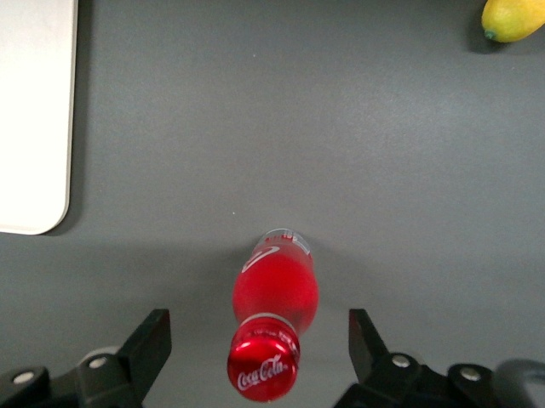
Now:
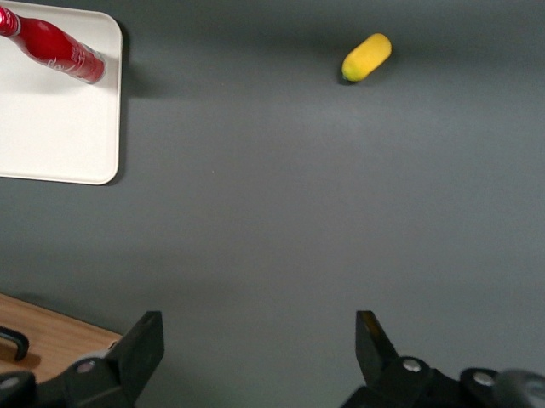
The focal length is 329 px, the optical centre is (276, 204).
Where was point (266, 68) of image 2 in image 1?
[337, 26]
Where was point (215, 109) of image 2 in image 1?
[243, 100]
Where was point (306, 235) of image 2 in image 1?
[404, 331]
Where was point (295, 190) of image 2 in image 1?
[385, 249]
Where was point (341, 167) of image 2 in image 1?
[472, 207]
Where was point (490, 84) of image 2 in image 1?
out of view
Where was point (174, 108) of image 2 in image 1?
[171, 100]
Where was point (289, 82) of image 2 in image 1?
[379, 51]
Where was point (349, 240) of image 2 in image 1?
[485, 342]
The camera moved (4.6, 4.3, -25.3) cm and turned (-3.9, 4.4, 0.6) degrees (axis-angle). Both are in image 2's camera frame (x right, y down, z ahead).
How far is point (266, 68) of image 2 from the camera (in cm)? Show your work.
Same point in image 1: (337, 26)
Lens distortion: small
Without the rotation = (337, 26) rotated by (3.9, -4.4, -0.6) degrees = (311, -2)
Parallax in y = -2 - 68 = -70 px
Pixels from centre = -2 - 204 = -206 px
Depth = (focal length * move down - pixels from centre * move ahead) / parallax = (329 * 4.3 - (-206) * (-25.3)) / (-70) = (1414.7 - 5211.8) / (-70) = -3797.1 / (-70) = 54.2 cm
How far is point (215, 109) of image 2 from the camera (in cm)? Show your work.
Same point in image 1: (243, 100)
Lens distortion: small
Without the rotation = (243, 100) rotated by (3.9, -4.4, -0.6) degrees = (215, 74)
Parallax in y = 74 - 109 = -35 px
Pixels from centre = 74 - 204 = -130 px
Depth = (focal length * move down - pixels from centre * move ahead) / parallax = (329 * 4.3 - (-130) * (-25.3)) / (-35) = (1414.7 - 3289) / (-35) = -1874.3 / (-35) = 53.6 cm
